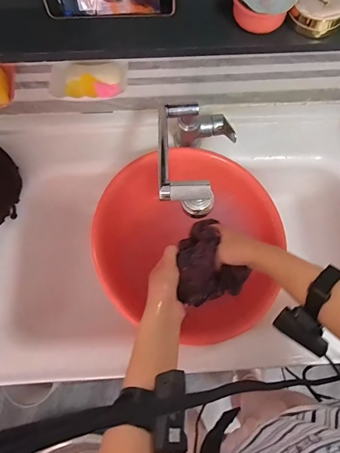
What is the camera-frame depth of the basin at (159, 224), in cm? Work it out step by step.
Edges: (188, 148), (188, 345)
Real size across the line of sight ≈ 38.6 cm
Apparent size = 345 - 148 = 197 px
Focal length ≈ 340 px
Distance from the camera = focal length × real size / apparent size = 340 × 38.6 / 197 = 66.6 cm
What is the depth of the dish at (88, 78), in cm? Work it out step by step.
Edges: (49, 81), (126, 81)
Real size across the line of sight ≈ 13.0 cm
Apparent size = 126 - 49 = 77 px
Distance from the camera = focal length × real size / apparent size = 340 × 13.0 / 77 = 57.4 cm
